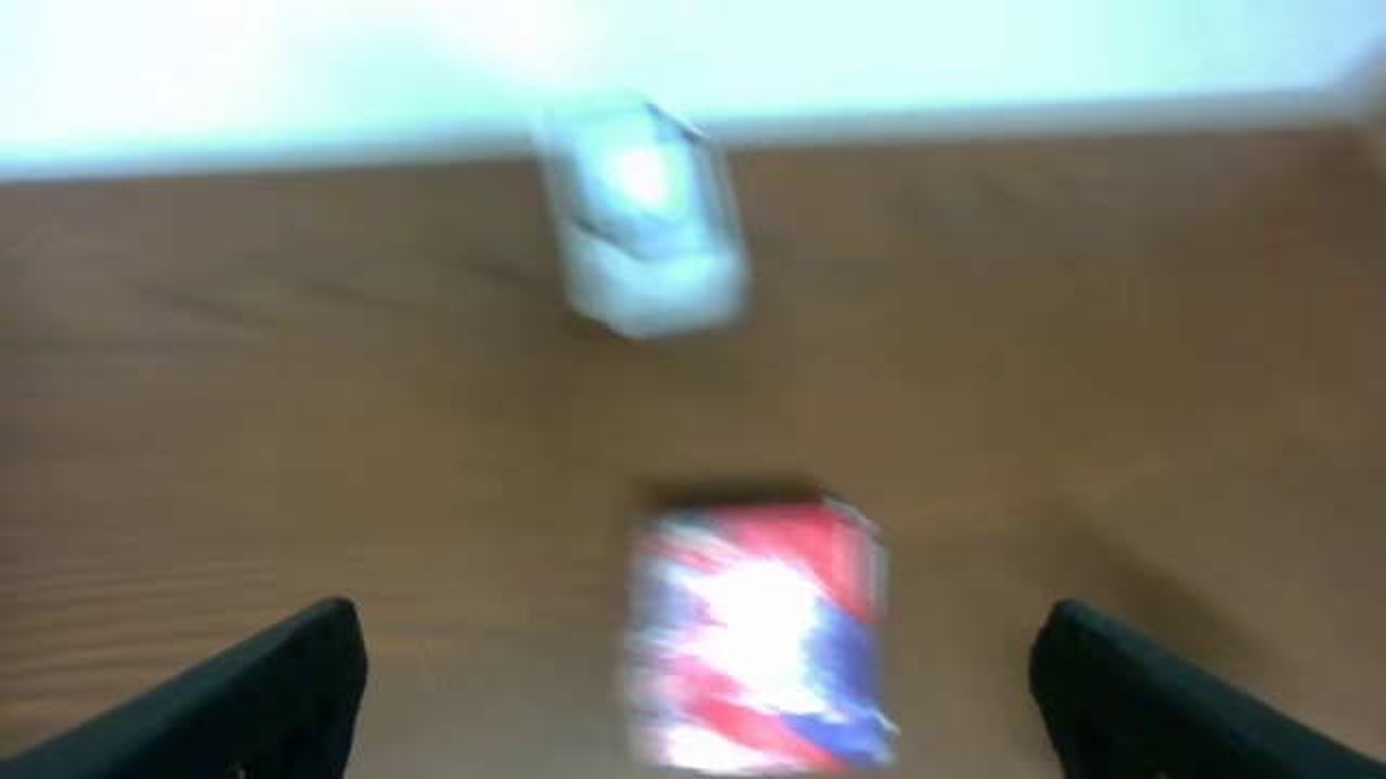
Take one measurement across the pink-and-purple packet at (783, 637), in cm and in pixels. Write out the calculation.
True span ~ 14.0 cm
Opposite edges: (627, 644), (873, 633)
Apparent span = sqrt((873 - 627)**2 + (644 - 633)**2) = 246 px
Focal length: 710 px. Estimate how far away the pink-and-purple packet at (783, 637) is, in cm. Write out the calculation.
Distance from the camera = focal length * true span / apparent span = 710 * 14.0 / 246 = 40.4 cm
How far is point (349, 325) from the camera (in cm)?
44.7
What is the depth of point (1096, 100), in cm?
63.9
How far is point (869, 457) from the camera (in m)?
0.478
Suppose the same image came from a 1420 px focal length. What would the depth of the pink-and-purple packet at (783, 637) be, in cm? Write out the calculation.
Distance from the camera = focal length * true span / apparent span = 1420 * 14.0 / 246 = 80.8 cm
